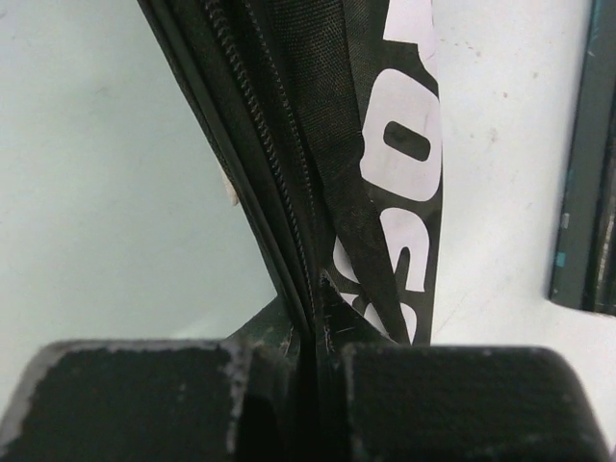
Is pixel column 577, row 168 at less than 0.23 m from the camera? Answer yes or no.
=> No.
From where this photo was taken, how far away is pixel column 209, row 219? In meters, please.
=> About 0.171 m.
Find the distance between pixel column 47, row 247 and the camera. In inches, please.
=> About 5.4 in.
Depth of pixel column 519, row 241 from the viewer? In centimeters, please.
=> About 33.4 cm.
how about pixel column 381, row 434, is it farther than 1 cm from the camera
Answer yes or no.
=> Yes.
